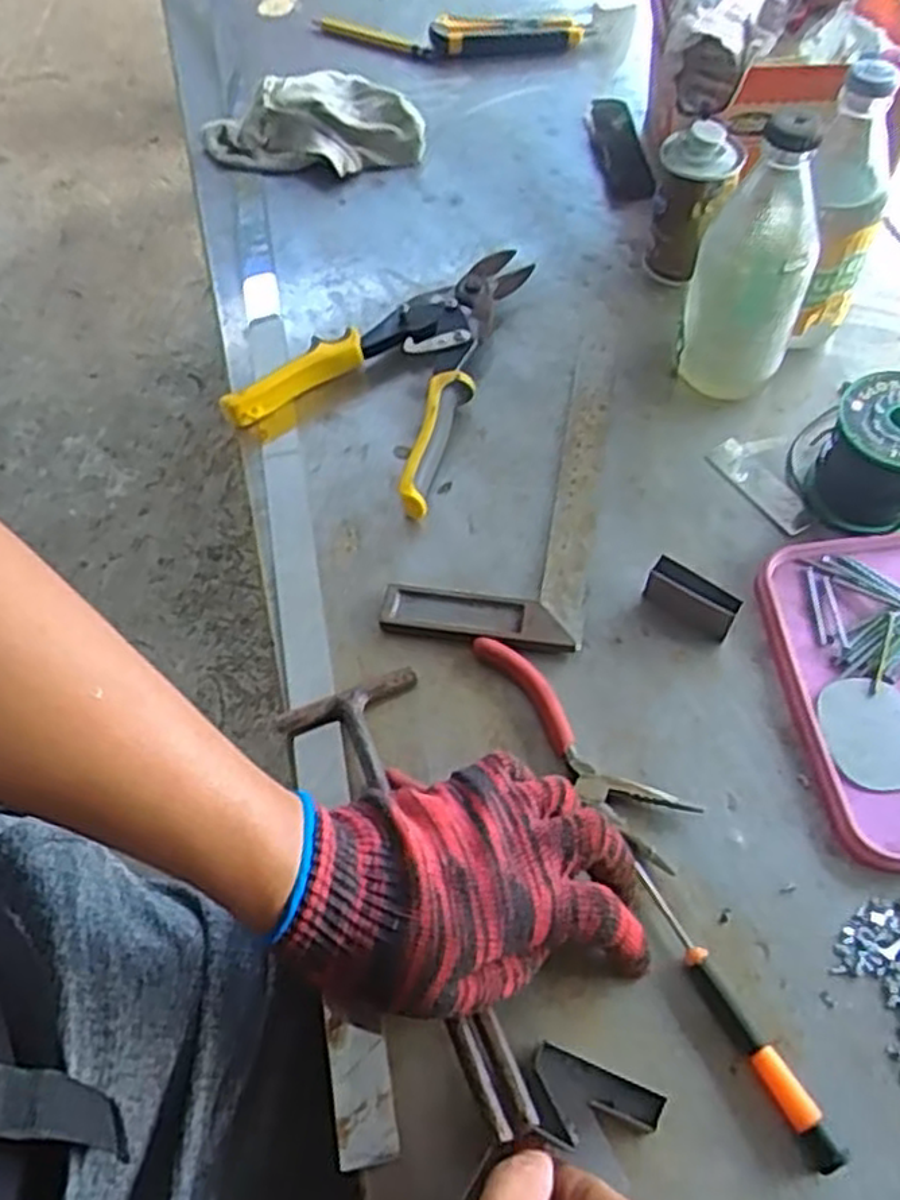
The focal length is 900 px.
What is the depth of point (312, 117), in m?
0.73
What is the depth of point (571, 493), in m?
0.56
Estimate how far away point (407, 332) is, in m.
0.60
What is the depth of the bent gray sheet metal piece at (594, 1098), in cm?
37.4
